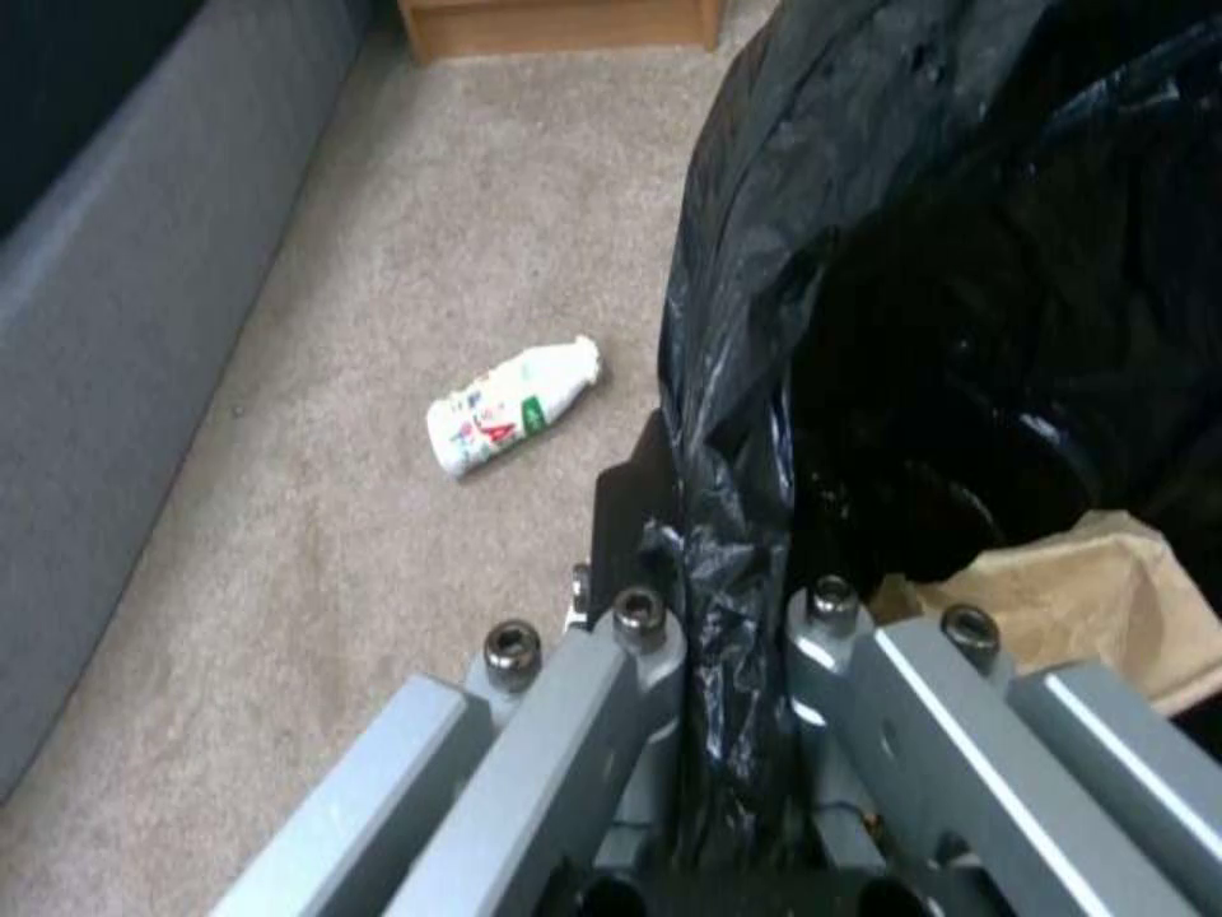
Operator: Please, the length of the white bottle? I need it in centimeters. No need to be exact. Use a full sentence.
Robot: At its longest, the white bottle measures roughly 14 centimeters.
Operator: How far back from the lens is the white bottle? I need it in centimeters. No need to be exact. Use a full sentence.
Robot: The depth of the white bottle is 50 centimeters.
